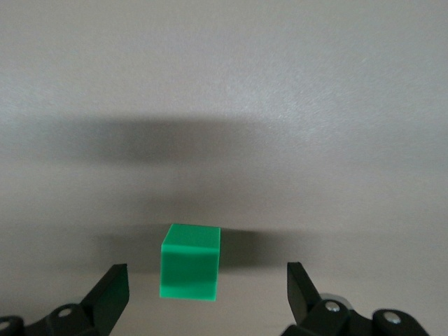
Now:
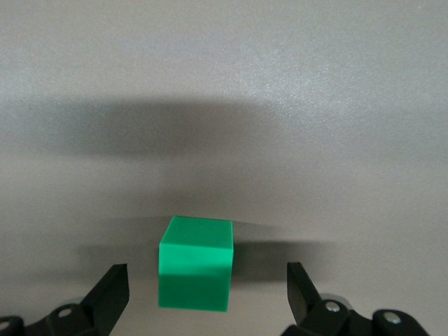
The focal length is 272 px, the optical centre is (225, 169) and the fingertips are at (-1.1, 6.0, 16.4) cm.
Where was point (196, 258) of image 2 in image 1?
[192, 256]
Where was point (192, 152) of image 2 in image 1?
[190, 163]
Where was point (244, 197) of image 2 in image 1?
[238, 199]
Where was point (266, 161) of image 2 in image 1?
[259, 169]
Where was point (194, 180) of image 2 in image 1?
[192, 187]
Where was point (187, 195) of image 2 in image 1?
[186, 199]
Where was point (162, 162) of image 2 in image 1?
[162, 171]
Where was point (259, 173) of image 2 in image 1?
[253, 179]
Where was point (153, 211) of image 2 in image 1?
[155, 212]
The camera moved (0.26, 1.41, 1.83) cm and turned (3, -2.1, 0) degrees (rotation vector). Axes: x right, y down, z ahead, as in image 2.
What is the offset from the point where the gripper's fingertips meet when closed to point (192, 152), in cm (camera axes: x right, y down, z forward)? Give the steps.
In image 1: (190, 163)
Lens distortion: small
Without the rotation = (190, 163) rotated by (-3, 2.1, 0) degrees = (200, 177)
Parallax in y = 177 - 152 = 25 px
Pixels from centre = 177 - 169 = 8 px
Depth = (focal length × move down - pixels from centre × move ahead) / parallax = (272 × 1.41 - 8 × 1.83) / 25 = (383.52 - 14.64) / 25 = 368.88 / 25 = 14.8 cm
Right of the camera = (x - centre x) × depth / focal length = (192 - 225) × 14.8 / 272 = -1.8 cm
Down from the camera = (y - centre y) × depth / focal length = (152 - 169) × 14.8 / 272 = -0.9 cm
From the fingertips = (right, down, depth) - fingertips = (-1.8, -0.9, 14.8) - (-1.1, 6.0, 16.4) = (-0.7, -6.9, -1.6) cm
Would closing now pinch that exact spot? no
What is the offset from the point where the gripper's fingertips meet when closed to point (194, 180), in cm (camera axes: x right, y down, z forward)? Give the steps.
In image 1: (192, 187)
Lens distortion: small
Without the rotation = (192, 187) rotated by (-3, 2.1, 0) degrees = (202, 201)
Parallax in y = 201 - 180 = 21 px
Pixels from centre = 201 - 169 = 32 px
Depth = (focal length × move down - pixels from centre × move ahead) / parallax = (272 × 1.41 - 32 × 1.83) / 21 = (383.52 - 58.56) / 21 = 324.96 / 21 = 15.5 cm
Right of the camera = (x - centre x) × depth / focal length = (194 - 225) × 15.5 / 272 = -1.8 cm
Down from the camera = (y - centre y) × depth / focal length = (180 - 169) × 15.5 / 272 = 0.6 cm
From the fingertips = (right, down, depth) - fingertips = (-1.8, 0.6, 15.5) - (-1.1, 6.0, 16.4) = (-0.7, -5.4, -0.9) cm
Would closing now pinch that exact spot? no
